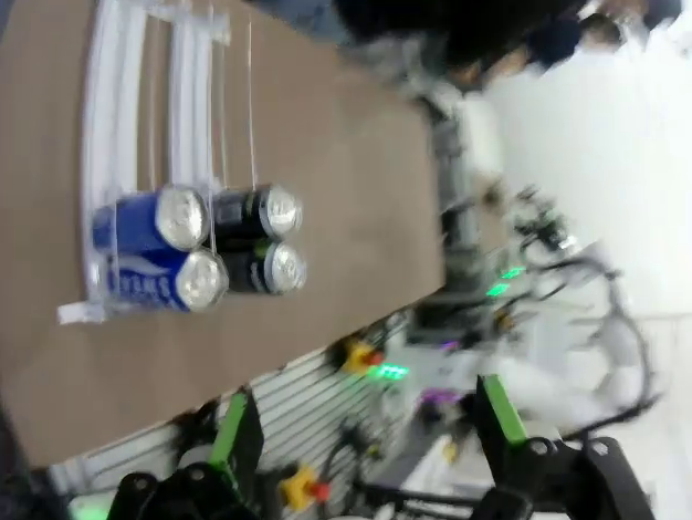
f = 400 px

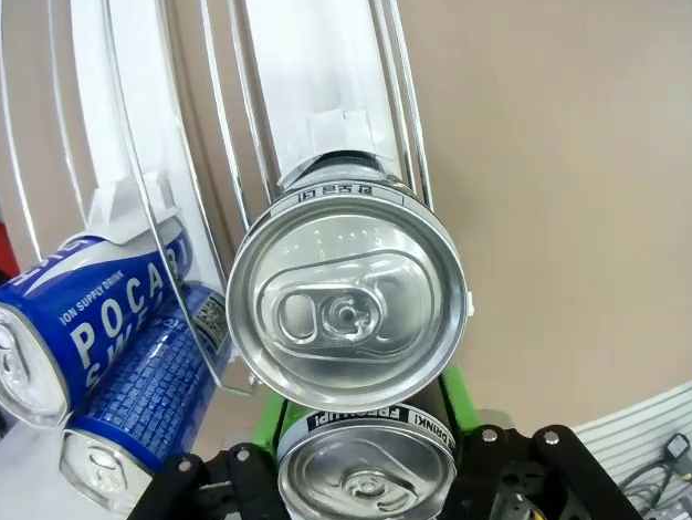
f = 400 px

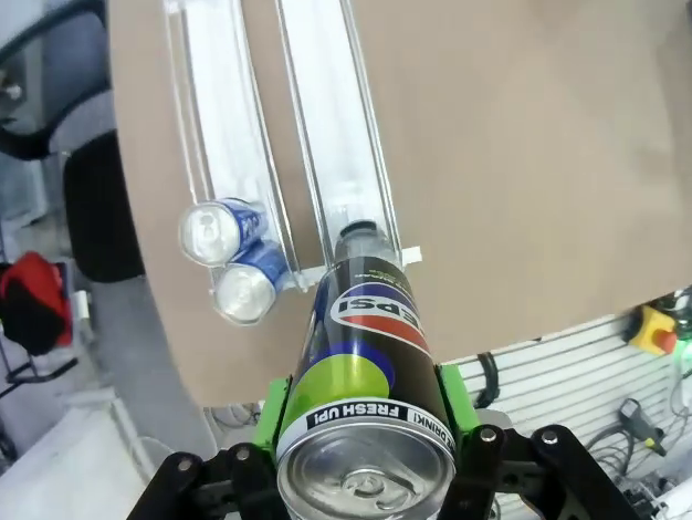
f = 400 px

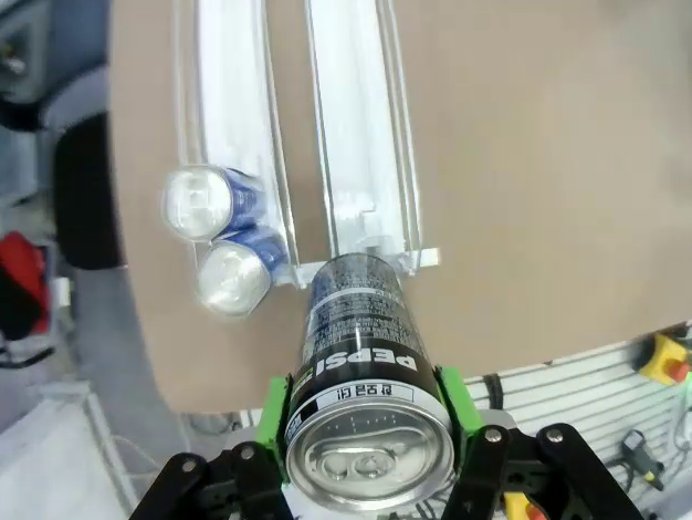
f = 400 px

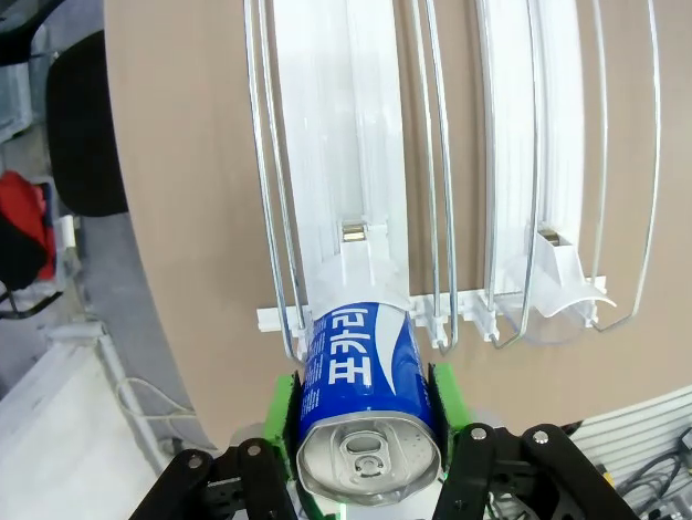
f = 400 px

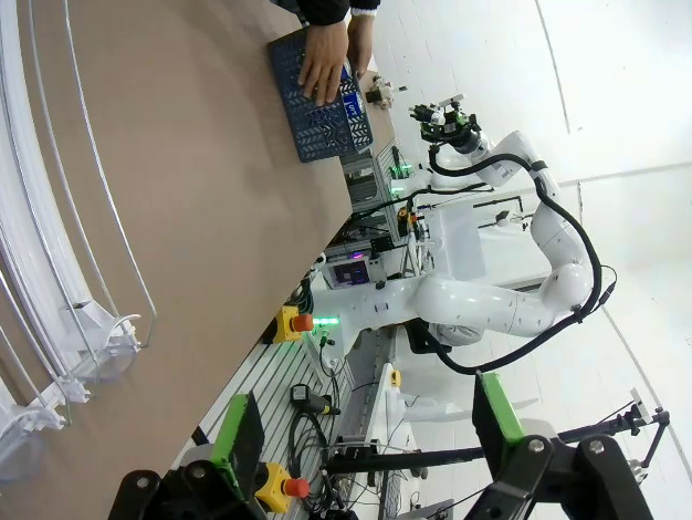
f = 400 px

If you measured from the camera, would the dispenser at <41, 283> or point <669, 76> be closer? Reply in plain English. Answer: That's the dispenser at <41, 283>.
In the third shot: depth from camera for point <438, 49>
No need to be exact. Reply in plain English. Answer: 414 mm from the camera.
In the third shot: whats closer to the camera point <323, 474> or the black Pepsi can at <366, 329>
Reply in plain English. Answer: Pretty sure it's point <323, 474>.
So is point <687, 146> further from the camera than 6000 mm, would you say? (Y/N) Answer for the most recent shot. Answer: N
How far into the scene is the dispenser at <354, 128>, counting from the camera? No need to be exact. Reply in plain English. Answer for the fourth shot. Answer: Depth: 371 mm.
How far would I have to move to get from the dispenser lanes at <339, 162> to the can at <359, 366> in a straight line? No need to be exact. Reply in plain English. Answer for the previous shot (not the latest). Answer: It's about 132 mm.
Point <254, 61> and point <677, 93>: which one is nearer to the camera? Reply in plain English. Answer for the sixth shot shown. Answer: Point <254, 61>.
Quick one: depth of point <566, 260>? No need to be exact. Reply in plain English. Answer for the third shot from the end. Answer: Point <566, 260> sits about 403 mm away.
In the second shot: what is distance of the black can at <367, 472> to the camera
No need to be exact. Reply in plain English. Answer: Depth: 99 mm.
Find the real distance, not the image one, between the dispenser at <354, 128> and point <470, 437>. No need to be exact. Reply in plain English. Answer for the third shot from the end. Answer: It's about 323 mm.
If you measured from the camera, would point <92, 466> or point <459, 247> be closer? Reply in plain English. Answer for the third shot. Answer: Looks like point <459, 247>.
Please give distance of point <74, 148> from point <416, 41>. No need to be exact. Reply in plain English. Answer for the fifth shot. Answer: Approximately 784 mm.
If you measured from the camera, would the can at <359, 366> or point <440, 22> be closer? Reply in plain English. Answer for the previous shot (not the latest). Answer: Should be the can at <359, 366>.
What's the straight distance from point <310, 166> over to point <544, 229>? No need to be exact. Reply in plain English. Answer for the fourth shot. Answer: Estimated: 255 mm.
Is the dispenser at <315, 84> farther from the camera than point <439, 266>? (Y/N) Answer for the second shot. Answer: Y
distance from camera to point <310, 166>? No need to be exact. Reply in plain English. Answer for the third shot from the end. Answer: Close to 378 mm.
